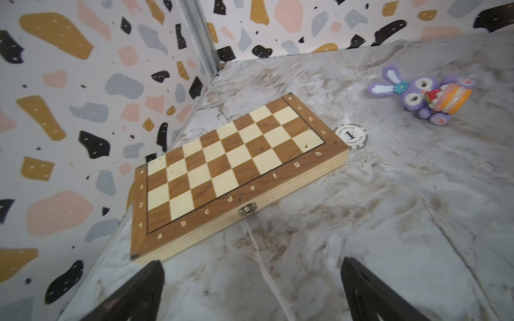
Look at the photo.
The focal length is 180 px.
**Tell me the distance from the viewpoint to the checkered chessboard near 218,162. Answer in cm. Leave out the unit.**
21.8

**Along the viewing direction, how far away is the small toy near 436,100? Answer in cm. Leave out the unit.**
19.9

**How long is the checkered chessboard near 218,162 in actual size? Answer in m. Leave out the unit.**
0.207

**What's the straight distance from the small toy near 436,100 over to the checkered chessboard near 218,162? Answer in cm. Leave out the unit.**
25.3

